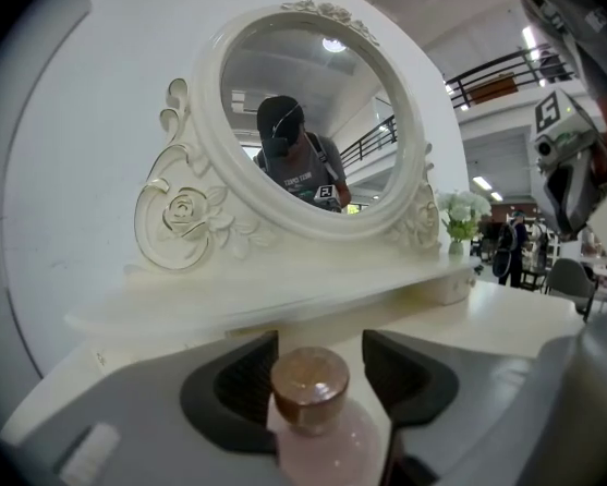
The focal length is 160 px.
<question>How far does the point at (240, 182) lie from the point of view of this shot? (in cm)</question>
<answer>22cm</answer>
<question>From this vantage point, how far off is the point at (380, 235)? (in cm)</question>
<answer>33cm</answer>
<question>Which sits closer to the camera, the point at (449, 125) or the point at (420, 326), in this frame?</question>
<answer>the point at (420, 326)</answer>
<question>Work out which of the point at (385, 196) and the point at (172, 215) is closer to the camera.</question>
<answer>the point at (172, 215)</answer>
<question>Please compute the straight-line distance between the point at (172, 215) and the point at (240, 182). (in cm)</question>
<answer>10cm</answer>
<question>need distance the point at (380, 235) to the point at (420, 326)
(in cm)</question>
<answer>19cm</answer>
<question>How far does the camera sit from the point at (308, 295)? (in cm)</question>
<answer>18cm</answer>
